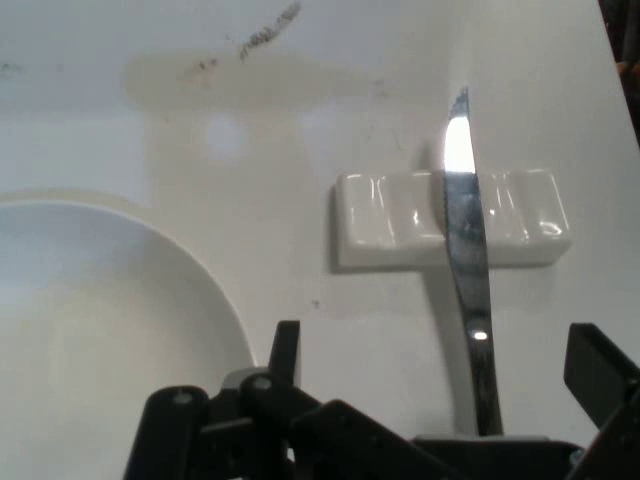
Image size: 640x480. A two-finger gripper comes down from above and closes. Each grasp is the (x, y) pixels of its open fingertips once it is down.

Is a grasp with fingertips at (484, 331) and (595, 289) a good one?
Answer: No

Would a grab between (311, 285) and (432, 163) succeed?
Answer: No

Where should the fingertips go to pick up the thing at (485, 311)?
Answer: [[431, 300], [581, 249]]

